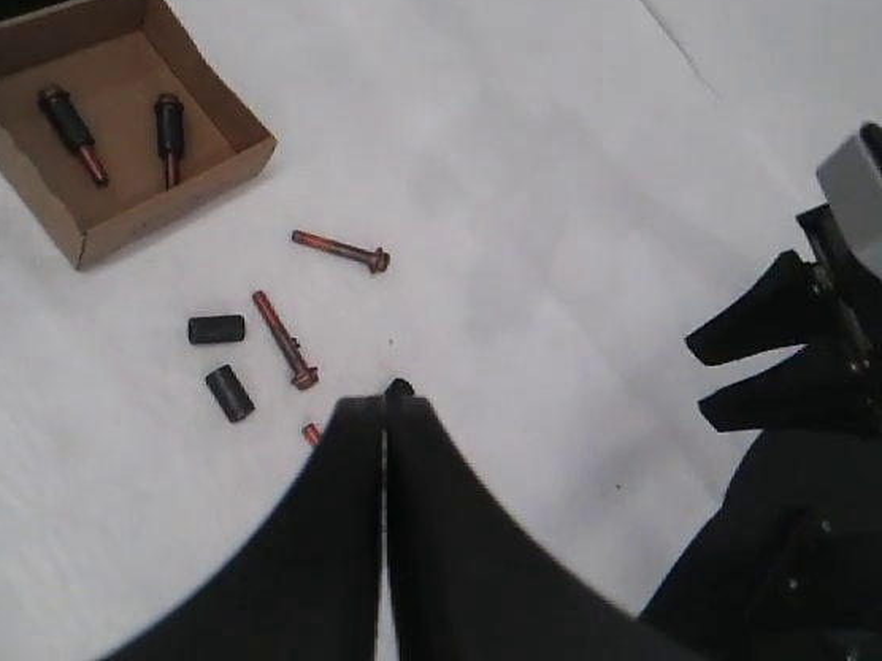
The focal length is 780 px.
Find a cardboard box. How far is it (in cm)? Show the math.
Pixel: (170, 211)
Edges: (6, 178), (190, 37)
Size in the image = √((190 - 6)² + (178 - 37)²) = 232 px
True size ≈ 15.1 cm
Distance = focal length × true size / size in the image = 780 × 15.1 / 232 = 50.8 cm
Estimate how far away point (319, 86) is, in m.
0.614
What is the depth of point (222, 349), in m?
0.496
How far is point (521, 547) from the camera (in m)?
0.077
